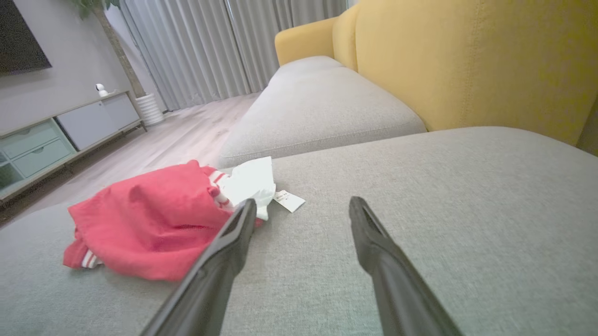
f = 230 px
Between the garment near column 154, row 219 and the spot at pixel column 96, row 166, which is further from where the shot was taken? The spot at pixel column 96, row 166, I'd say.
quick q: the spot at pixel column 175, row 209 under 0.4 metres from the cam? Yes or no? Yes
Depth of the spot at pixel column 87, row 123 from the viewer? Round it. About 1.98 metres.
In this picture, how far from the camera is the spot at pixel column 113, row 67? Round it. Maybe 2.70 metres.
